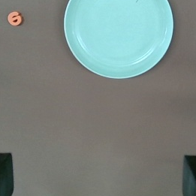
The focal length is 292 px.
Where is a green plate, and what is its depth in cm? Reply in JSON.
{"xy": [118, 23], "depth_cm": 54.9}
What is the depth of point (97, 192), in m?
0.650
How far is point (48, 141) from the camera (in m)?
0.623
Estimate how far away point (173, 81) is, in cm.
57.6
